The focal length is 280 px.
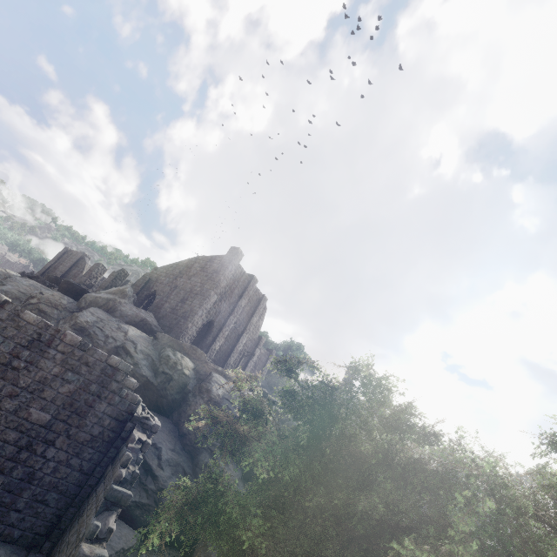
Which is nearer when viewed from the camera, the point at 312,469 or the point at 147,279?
the point at 312,469

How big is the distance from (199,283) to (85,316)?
12.0 m

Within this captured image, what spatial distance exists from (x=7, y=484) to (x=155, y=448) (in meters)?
7.37

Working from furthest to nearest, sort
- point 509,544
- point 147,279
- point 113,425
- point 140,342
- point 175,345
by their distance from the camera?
point 147,279, point 175,345, point 140,342, point 113,425, point 509,544

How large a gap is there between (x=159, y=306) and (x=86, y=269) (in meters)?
17.1

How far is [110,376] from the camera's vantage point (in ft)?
40.7

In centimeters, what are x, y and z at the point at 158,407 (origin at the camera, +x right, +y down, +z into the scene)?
(-848, 916, 1973)

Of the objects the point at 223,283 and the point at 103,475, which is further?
the point at 223,283

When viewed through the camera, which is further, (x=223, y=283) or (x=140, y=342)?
(x=223, y=283)

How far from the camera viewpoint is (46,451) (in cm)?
1084

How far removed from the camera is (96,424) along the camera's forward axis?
11.8m

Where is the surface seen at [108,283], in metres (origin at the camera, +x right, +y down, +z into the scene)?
(-21.15, 0.60, 34.62)

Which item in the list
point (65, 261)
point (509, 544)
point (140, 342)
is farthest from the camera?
point (65, 261)

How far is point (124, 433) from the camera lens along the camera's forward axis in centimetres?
1207

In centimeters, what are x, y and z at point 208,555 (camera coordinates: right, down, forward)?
(-345, 1365, 1371)

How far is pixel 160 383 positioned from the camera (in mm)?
19531

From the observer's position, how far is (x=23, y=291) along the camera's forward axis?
24359 millimetres

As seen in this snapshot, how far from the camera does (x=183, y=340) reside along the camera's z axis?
2700 centimetres

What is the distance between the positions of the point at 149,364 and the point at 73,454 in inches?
363

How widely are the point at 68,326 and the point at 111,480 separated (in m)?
13.6

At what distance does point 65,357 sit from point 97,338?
8.75 m

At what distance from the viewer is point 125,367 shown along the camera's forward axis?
12.7 m

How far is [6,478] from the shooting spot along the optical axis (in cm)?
1010
